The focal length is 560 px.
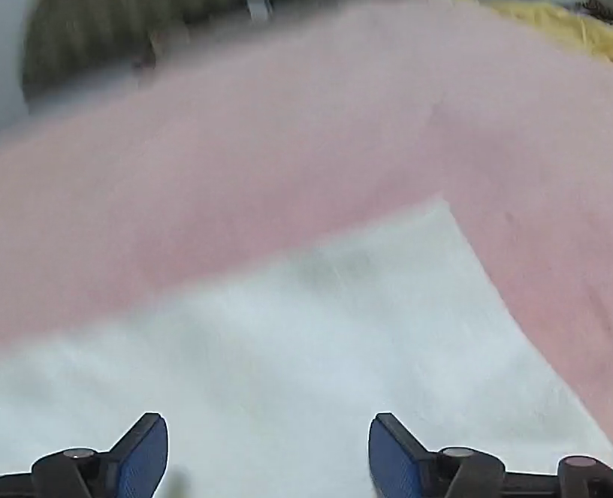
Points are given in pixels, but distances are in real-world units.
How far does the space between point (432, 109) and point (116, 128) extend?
338 mm

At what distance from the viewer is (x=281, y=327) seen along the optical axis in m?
0.237

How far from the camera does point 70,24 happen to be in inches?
51.19

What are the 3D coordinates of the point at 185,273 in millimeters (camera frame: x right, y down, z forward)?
(-67, 13, 305)

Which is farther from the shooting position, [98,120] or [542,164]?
[98,120]

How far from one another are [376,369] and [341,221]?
0.119m

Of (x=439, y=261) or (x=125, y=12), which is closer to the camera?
(x=439, y=261)

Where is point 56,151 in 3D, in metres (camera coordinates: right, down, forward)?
(-0.272, -0.112, 0.571)

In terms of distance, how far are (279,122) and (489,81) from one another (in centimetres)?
17.8

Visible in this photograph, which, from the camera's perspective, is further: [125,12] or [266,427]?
[125,12]

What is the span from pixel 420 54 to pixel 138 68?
1.082 meters

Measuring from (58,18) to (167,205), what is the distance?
1.208 meters

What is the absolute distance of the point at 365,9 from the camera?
733mm

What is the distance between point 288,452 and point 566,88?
36.2cm

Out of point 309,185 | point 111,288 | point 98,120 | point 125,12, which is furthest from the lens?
point 125,12

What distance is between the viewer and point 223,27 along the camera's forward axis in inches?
48.97

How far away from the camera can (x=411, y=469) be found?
0.103m

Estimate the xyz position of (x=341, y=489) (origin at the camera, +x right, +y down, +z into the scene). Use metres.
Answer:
(0.012, 0.075, 0.164)

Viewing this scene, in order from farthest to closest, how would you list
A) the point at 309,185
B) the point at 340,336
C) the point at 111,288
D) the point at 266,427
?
the point at 309,185 > the point at 111,288 > the point at 340,336 > the point at 266,427

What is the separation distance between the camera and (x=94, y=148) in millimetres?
534

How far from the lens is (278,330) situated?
0.235m

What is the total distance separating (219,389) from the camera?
0.705 ft

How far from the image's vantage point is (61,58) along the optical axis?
133.8 cm
